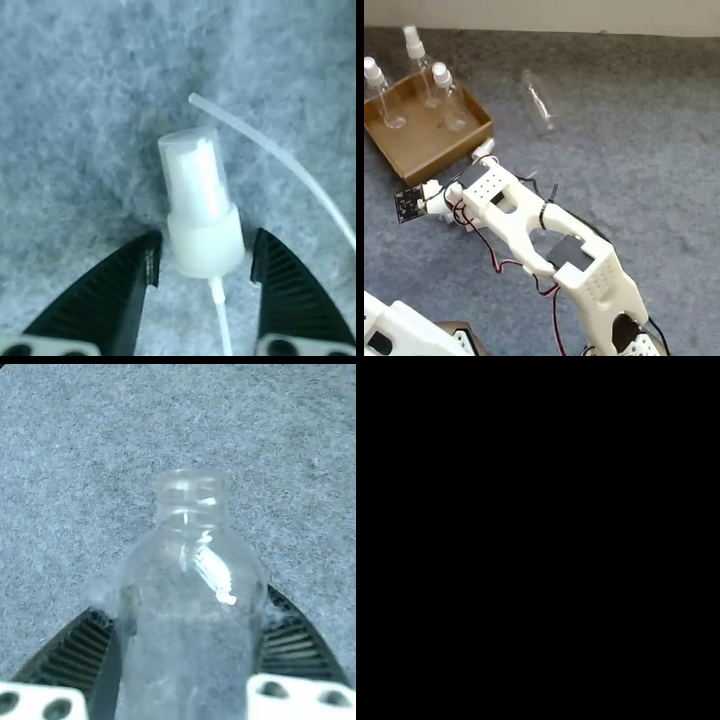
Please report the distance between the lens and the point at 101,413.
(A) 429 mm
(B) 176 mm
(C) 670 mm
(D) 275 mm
(D)
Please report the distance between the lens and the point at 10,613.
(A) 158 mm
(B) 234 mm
(B)
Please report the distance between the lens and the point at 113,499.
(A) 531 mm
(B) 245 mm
(B)
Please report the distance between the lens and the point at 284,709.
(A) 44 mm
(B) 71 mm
(B)
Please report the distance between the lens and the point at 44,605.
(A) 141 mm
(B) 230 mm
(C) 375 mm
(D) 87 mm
(B)
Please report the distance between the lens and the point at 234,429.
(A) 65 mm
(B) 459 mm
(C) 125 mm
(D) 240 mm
(D)
